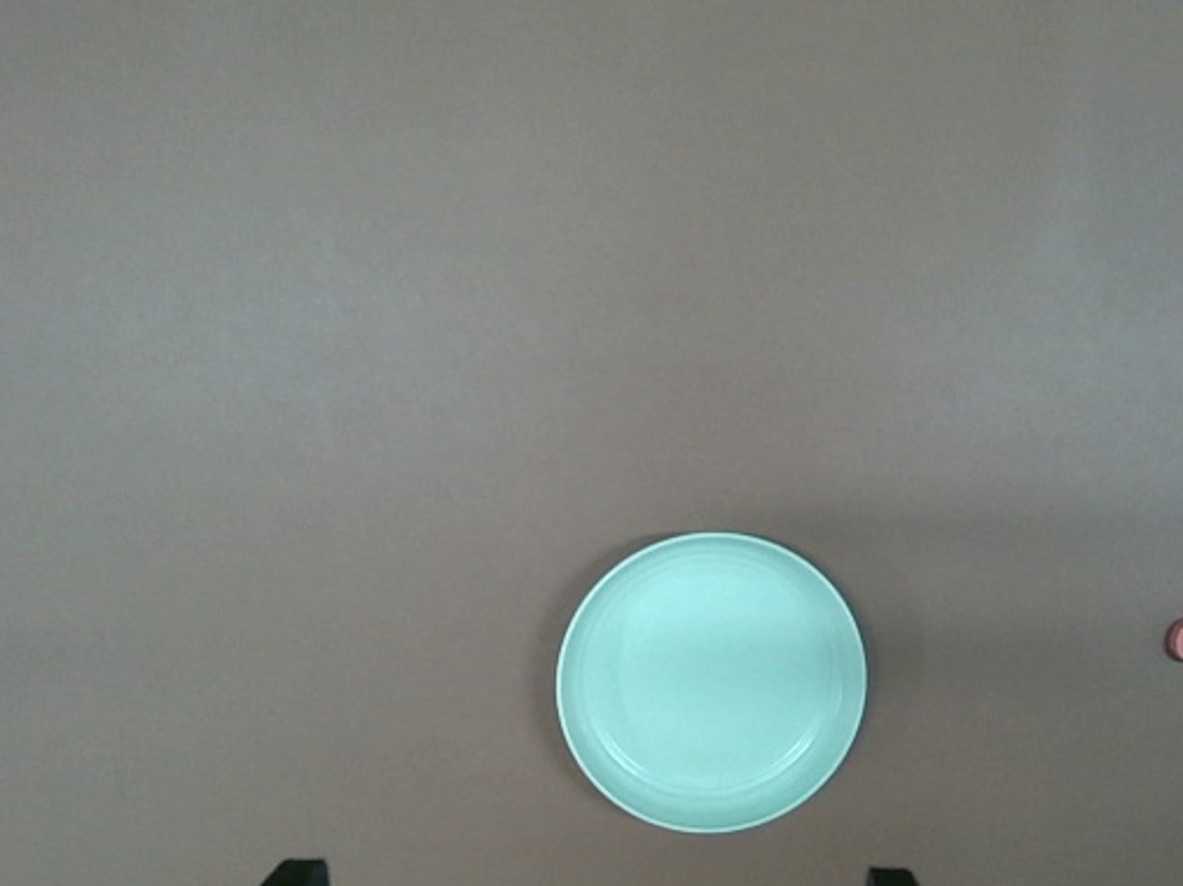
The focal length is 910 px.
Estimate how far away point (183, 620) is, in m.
0.57
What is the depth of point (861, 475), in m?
0.59
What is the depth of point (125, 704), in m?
0.58
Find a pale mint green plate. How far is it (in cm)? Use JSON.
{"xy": [709, 672], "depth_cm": 60.2}
